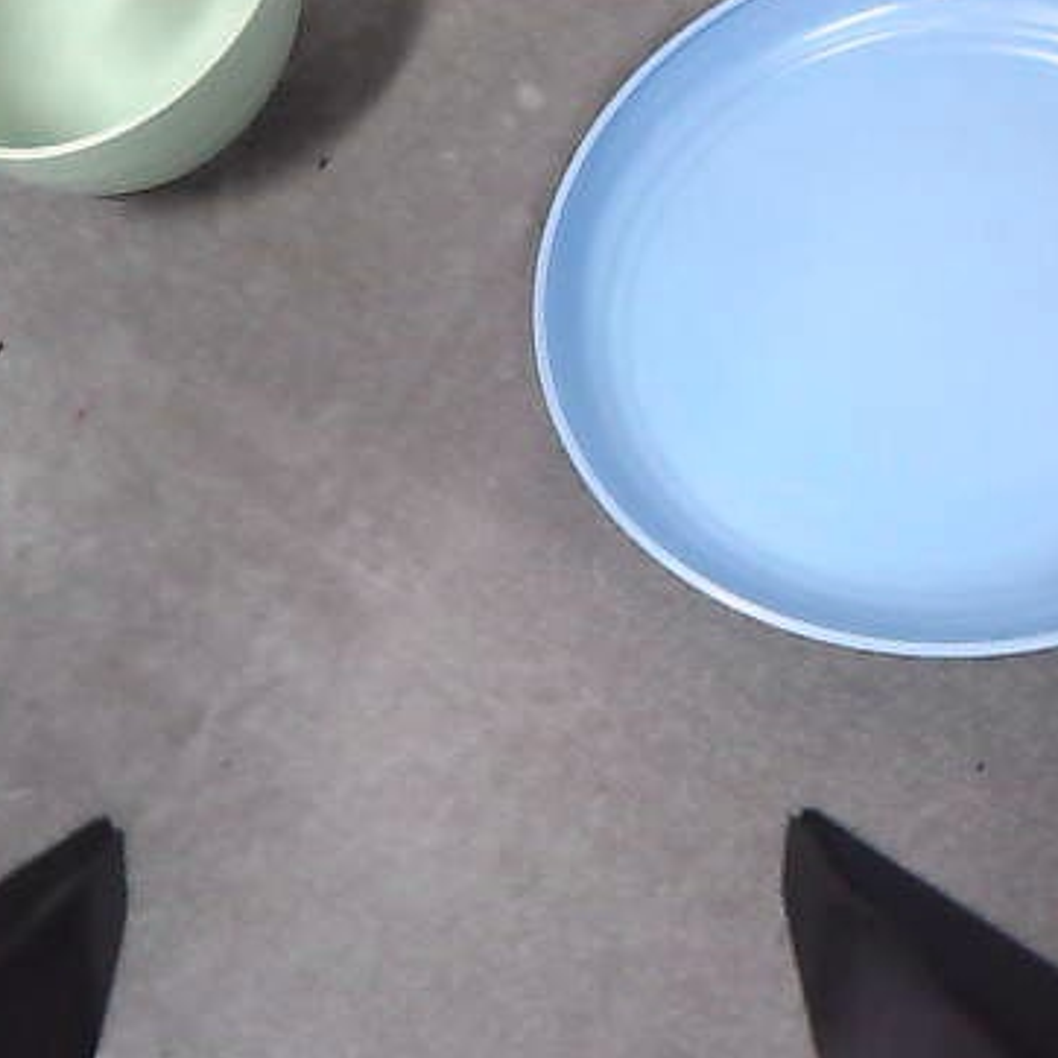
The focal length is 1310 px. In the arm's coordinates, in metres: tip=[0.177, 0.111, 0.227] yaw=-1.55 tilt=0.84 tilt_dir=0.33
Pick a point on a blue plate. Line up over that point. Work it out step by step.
Blue plate: pixel (951, 282)
Spot straight below the gripper: (740, 1024)
Error right in the image ≈ 0.071 m
Error up in the image ≈ 0.182 m
Image right, in the arm's axes = (cos(yaw), sin(yaw)) = (cos(-1.55), sin(-1.55)) = (0.021, -1.000)
Image up, in the arm's axes = (-sin(yaw), cos(yaw)) = (1.000, 0.021)
Move = error right · image right + error up · image up = 0.071 · (0.021, -1.000) + 0.182 · (1.000, 0.021) = (0.183, -0.067) m
Goal = tip + move = (0.177, 0.111) + (0.183, -0.067) = (0.360, 0.044) m
Distance to move = √(0.183² + (-0.067)²) = 0.195 m
Lined up before moving (within 0.02 m)? 0.195 ≥ 0.02, so no
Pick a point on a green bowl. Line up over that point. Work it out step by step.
Green bowl: pixel (94, 71)
Spot straight below the gripper: (740, 1024)
Error right in the image ≈ -0.180 m
Error up in the image ≈ 0.297 m
Image right, in the arm's axes = (cos(yaw), sin(yaw)) = (cos(-1.55), sin(-1.55)) = (0.021, -1.000)
Image up, in the arm's axes = (-sin(yaw), cos(yaw)) = (1.000, 0.021)
Move = error right · image right + error up · image up = -0.180 · (0.021, -1.000) + 0.297 · (1.000, 0.021) = (0.293, 0.186) m
Goal = tip + move = (0.177, 0.111) + (0.293, 0.186) = (0.470, 0.297) m
Distance to move = √(0.293² + 0.186²) = 0.347 m
Lined up before moving (within 0.02 m)? 0.347 ≥ 0.02, so no
